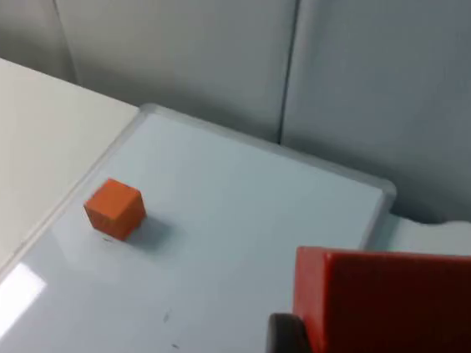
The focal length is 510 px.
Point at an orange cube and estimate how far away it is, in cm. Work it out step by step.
Pixel: (115, 210)
Endpoints: (97, 229), (136, 189)
Size in pixels = sqrt((136 - 97)^2 + (229 - 189)^2) = 56 px
Real size ≈ 7.3 cm
Depth = focal length * real size / size in pixels = 510 * 7.3 / 56 = 66.5 cm
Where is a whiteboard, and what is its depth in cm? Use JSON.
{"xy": [156, 315], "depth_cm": 58.1}
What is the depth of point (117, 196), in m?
0.619
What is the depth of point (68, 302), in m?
0.594
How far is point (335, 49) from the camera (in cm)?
59.7
